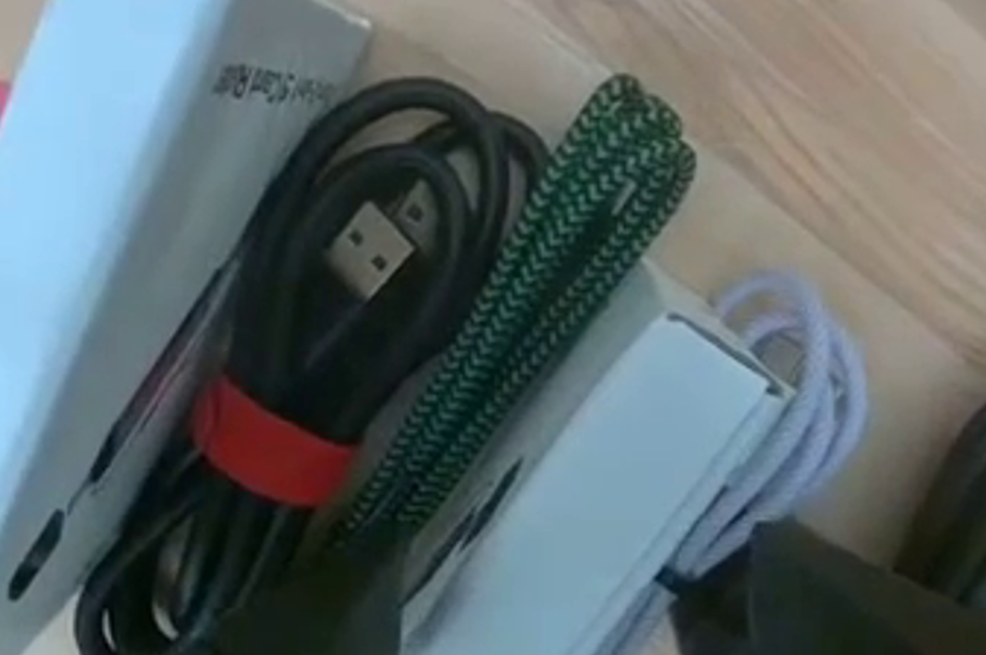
need to line up on the white box located at (188, 59), how much each way
In centimetres, please. Just the number. Count right and up as positive. Answer: (-3.8, 5.4)
